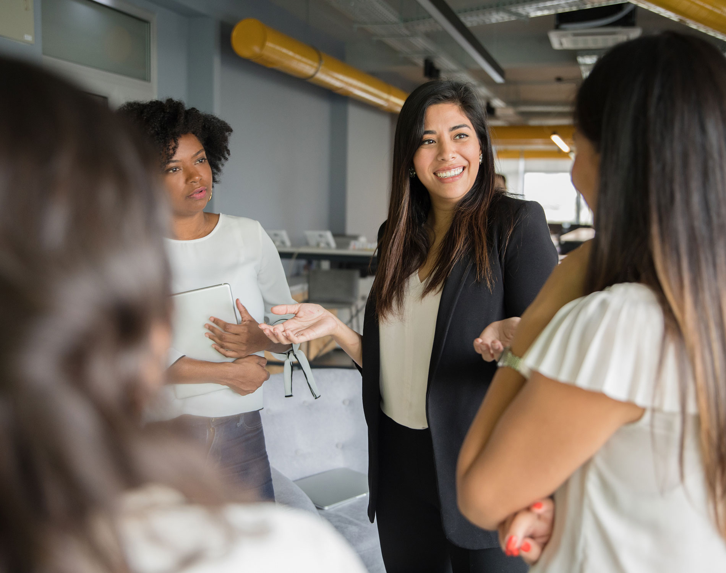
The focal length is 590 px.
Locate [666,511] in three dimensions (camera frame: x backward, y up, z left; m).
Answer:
(-0.69, -0.26, -0.35)

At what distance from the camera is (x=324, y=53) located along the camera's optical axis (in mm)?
6438

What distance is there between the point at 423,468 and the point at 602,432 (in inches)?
30.4

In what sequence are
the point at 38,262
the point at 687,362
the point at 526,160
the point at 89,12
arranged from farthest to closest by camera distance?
the point at 526,160 → the point at 89,12 → the point at 687,362 → the point at 38,262

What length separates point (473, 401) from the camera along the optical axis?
1.36 m

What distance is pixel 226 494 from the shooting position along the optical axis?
1.55 ft

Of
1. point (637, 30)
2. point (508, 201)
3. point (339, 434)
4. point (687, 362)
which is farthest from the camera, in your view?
point (637, 30)

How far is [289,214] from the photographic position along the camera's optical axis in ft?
24.7

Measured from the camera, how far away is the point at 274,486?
2.12 meters

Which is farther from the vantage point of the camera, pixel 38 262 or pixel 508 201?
pixel 508 201

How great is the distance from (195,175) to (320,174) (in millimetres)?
6825

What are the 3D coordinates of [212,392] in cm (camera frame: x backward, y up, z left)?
(-153, -28, 39)

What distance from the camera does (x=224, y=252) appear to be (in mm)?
1602

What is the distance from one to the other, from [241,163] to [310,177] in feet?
5.60

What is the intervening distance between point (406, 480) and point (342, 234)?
6.77 metres

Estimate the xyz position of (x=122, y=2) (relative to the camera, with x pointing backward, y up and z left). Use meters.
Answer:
(-4.66, 2.25, 1.91)

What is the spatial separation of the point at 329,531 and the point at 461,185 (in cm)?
117

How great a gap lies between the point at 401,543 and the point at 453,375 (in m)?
0.47

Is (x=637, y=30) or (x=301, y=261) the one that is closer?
(x=637, y=30)

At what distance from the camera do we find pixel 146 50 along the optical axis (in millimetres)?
5066

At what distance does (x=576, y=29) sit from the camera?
226 inches

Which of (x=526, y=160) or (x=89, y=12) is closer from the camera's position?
(x=89, y=12)

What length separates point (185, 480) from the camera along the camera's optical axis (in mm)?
430
